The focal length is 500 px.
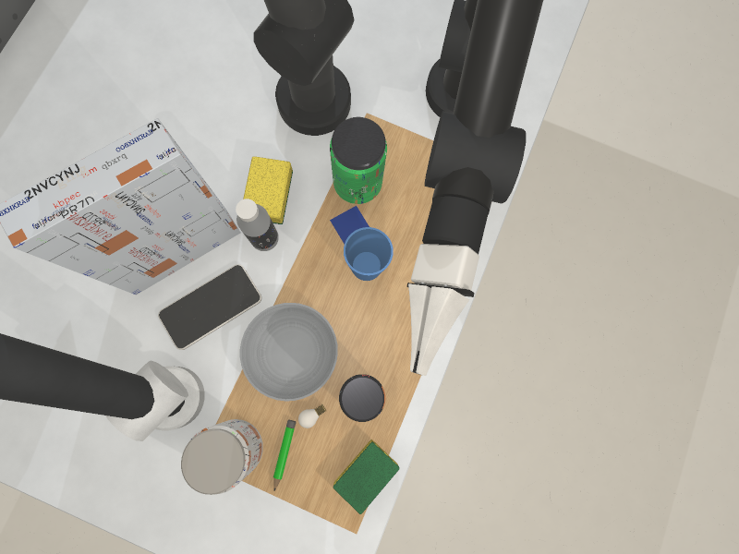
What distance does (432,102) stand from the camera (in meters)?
0.88

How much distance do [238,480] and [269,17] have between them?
2.045ft

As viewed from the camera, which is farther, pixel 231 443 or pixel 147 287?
pixel 147 287

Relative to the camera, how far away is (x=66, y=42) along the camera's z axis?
90.8 centimetres

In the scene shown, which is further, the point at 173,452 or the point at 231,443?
the point at 173,452

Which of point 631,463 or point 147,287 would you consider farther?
point 631,463

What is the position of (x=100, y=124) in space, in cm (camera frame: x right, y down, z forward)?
(-47.7, -27.1, 87.8)

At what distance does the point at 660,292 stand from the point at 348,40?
145.1cm

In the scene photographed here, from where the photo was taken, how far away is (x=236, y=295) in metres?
0.82

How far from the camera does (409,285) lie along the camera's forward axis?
0.62 m

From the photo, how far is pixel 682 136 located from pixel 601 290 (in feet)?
2.31

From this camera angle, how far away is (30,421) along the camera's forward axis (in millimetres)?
775

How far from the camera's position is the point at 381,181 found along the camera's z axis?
81.7 cm

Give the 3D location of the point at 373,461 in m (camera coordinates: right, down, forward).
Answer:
(0.006, 0.277, 0.745)

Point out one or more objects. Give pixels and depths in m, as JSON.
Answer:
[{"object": "tile", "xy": [348, 222], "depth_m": 0.852}, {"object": "bottle", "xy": [256, 225], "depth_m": 0.728}, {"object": "bulb", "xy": [310, 416], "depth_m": 0.764}, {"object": "jar", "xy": [357, 160], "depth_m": 0.715}]

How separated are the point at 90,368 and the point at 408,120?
25.41 inches

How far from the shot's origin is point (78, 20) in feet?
3.01

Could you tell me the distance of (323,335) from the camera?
2.621 feet
